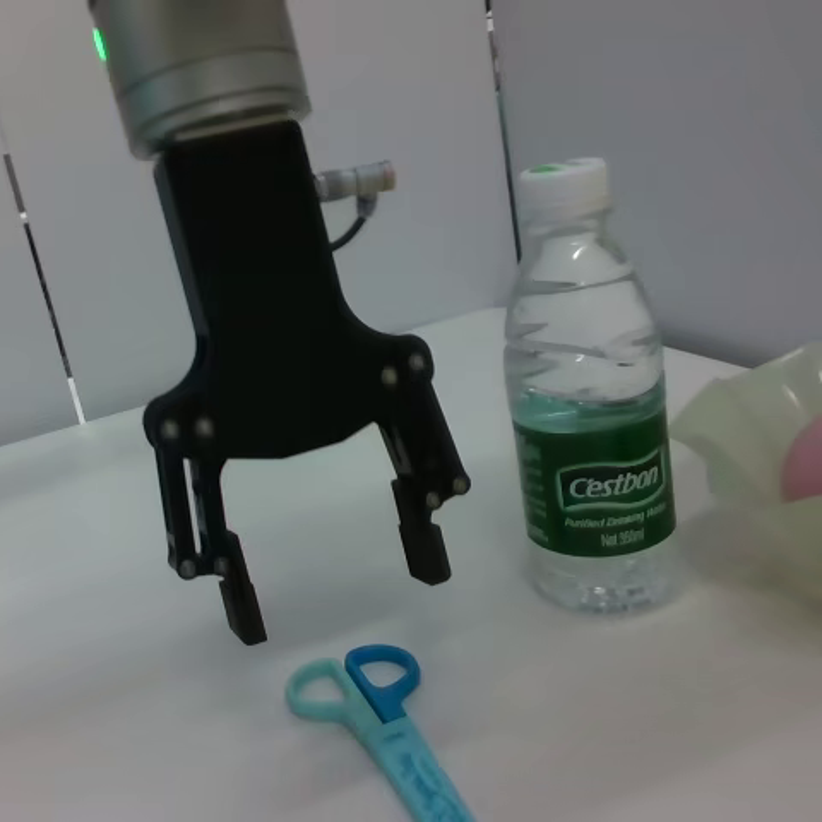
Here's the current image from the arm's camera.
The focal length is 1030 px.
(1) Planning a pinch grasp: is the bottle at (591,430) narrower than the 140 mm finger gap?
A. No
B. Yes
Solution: B
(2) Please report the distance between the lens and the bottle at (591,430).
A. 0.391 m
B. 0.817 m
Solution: A
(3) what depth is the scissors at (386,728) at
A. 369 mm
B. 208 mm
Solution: A
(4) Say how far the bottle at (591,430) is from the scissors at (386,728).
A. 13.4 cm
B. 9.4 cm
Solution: A
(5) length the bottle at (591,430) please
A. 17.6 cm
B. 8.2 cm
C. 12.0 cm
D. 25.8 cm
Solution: A
